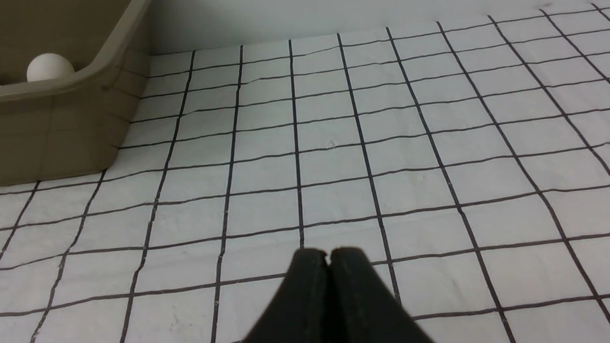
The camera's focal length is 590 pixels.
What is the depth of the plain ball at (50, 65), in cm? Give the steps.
True span ≈ 3.6 cm
Edge pixels: (27, 69), (69, 62)
Span in the image = √((69 - 27)² + (69 - 62)²) = 43 px
Depth = focal length · true span / span in the image = 590 · 3.6 / 43 = 49.4 cm
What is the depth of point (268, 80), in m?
0.532
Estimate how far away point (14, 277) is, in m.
0.358
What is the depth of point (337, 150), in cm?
42.6
